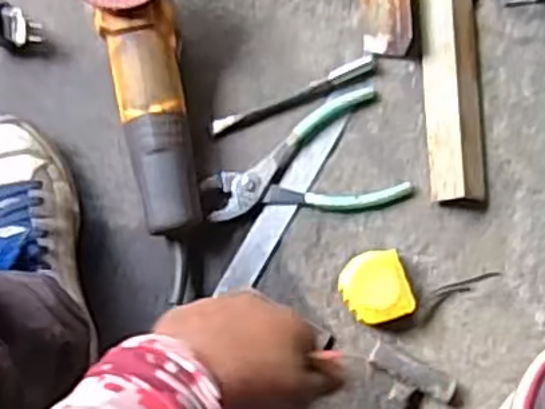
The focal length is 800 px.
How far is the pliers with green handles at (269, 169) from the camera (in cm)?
74.7
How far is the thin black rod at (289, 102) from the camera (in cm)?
75.4
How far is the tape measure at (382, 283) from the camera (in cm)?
73.1
